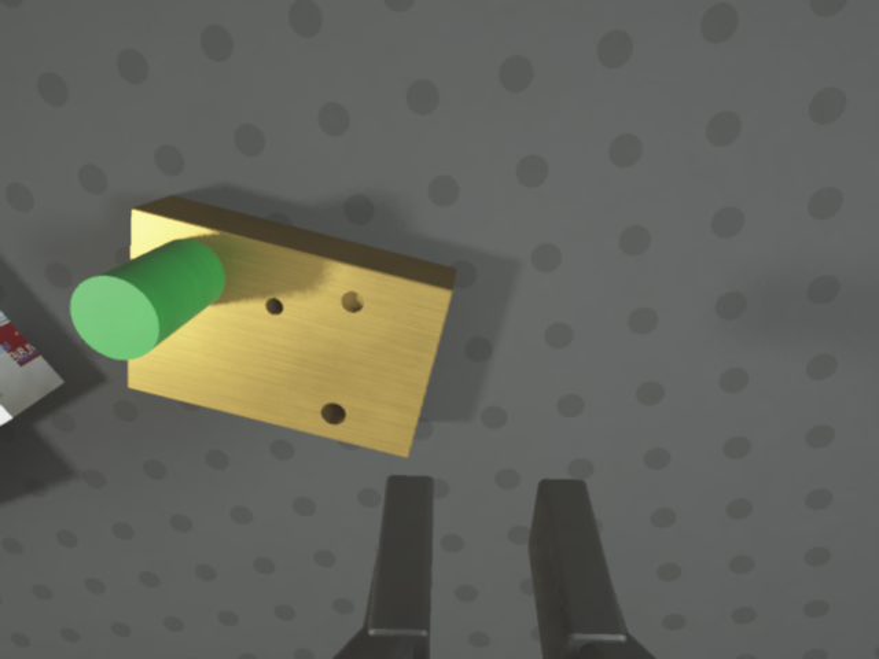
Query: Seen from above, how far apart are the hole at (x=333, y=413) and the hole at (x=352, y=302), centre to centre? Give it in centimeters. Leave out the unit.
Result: 4.4
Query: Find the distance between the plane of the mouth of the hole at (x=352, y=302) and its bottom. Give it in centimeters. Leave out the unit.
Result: 0.5
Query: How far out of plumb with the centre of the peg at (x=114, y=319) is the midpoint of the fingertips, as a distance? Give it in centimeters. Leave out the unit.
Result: 10.2
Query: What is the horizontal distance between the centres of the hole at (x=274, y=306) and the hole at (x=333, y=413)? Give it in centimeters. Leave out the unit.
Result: 4.4
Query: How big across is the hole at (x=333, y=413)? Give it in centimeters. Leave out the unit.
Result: 0.9
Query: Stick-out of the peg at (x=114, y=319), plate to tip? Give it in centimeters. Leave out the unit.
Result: 4.1
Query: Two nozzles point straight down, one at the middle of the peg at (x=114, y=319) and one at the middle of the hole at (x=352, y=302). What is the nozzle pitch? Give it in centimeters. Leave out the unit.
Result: 5.5
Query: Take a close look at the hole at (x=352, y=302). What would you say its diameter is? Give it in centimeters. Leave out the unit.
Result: 0.8
